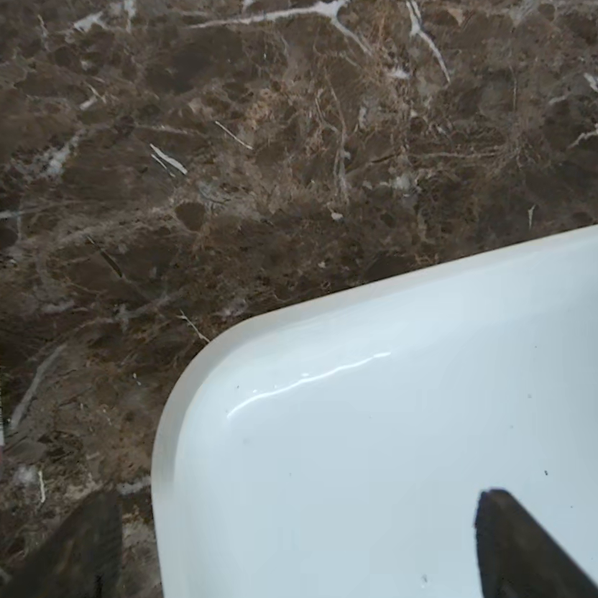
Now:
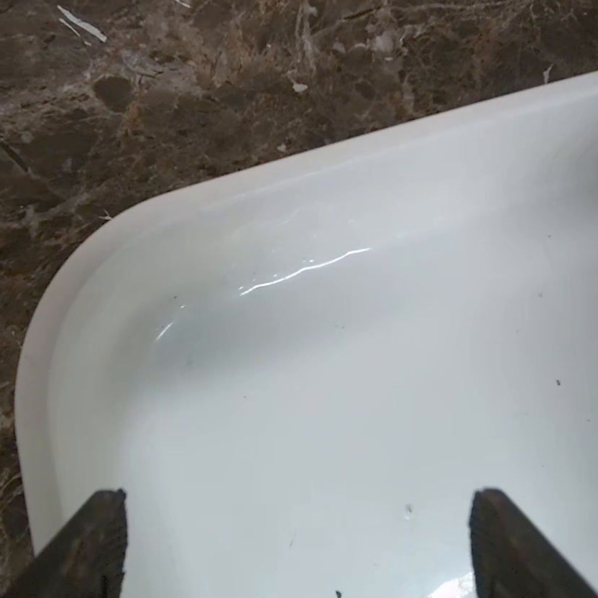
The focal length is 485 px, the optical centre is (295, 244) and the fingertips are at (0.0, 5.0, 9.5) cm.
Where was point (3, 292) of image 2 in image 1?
[98, 376]
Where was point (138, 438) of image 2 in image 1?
[207, 507]
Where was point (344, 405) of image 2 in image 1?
[374, 485]
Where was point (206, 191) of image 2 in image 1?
[283, 316]
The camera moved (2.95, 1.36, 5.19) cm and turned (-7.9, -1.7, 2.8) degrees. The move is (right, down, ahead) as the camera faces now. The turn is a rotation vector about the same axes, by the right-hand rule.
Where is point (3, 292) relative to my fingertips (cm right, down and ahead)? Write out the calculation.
Same point in image 1: (98, 376)
Lens distortion: small
With the camera's turn undone = (98, 376) rotated by (7.9, 1.7, -2.8) degrees = (125, 314)
Disparity in x = 125 - 3 = 122 px
Pixels from centre = 125 - 295 = -170 px
Depth = (focal length * move right - pixels from centre * move ahead) / disparity = (485 * 2.95 - (-170) * 5.19) / 122 = (1430.75 - (-882.3)) / 122 = 2313.05 / 122 = 19.0 cm
Right of the camera = (x - centre x) * depth / focal length = (3 - 295) * 19.0 / 485 = -11.4 cm
Down from the camera = (y - centre y) * depth / focal length = (292 - 244) * 19.0 / 485 = 1.9 cm
From the fingertips = (right, down, depth) - fingertips = (-11.4, 1.9, 19.0) - (0.0, 5.0, 9.5) = (-11.4, -3.1, 9.5) cm
Is that point where the fingertips would close? no
